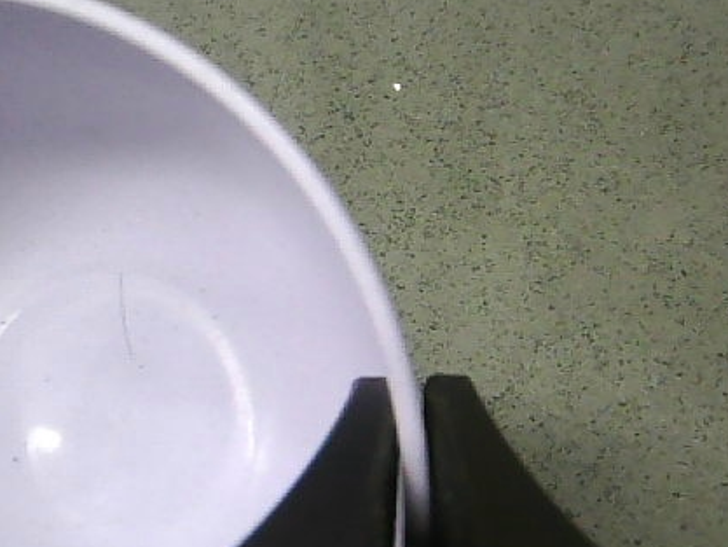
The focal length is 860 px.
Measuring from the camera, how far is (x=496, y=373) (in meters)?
0.379

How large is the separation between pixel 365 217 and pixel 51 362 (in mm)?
261

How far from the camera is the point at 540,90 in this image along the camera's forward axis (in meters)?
0.466

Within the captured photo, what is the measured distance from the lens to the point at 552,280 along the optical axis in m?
0.402

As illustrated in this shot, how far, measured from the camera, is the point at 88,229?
0.549 ft

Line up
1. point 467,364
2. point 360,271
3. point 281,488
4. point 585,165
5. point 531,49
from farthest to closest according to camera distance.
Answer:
1. point 531,49
2. point 585,165
3. point 467,364
4. point 281,488
5. point 360,271

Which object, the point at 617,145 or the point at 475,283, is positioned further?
the point at 617,145

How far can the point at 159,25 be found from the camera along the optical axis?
1.619 ft

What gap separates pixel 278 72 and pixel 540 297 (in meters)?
0.193

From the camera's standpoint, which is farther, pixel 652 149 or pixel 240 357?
pixel 652 149

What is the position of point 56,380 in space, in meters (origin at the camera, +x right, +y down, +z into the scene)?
(-0.059, 0.020, 0.172)

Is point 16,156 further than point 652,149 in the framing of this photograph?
No

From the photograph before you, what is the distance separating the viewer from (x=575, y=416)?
368 millimetres

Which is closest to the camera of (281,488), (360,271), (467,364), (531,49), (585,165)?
(360,271)

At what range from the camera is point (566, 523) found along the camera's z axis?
0.268ft

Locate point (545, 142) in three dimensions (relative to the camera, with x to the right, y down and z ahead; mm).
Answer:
(95, -69, 446)

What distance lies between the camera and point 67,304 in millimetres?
172

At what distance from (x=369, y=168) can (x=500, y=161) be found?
0.068 meters

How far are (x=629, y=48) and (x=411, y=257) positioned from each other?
192 millimetres

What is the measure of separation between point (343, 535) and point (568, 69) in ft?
1.424

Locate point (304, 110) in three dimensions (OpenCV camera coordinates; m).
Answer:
(-0.032, -0.087, 0.459)

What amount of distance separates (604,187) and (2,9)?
349 millimetres

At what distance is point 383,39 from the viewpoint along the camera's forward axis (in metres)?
0.486
